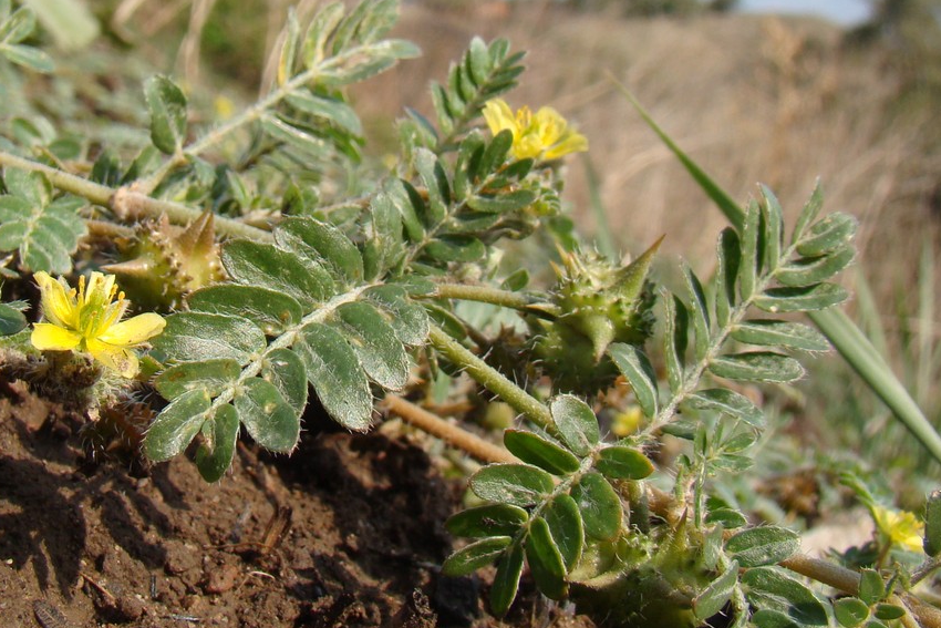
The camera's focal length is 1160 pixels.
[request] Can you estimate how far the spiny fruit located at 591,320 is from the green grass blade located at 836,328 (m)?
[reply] 0.042 m
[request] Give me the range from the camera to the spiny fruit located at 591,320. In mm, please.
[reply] 102 mm
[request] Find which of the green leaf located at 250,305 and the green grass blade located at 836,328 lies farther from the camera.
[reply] the green grass blade
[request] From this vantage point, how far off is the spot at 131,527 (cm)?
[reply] 10.0 cm
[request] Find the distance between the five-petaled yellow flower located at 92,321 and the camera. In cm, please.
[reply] 9.5 cm
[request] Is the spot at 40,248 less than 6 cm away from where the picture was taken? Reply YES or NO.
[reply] NO
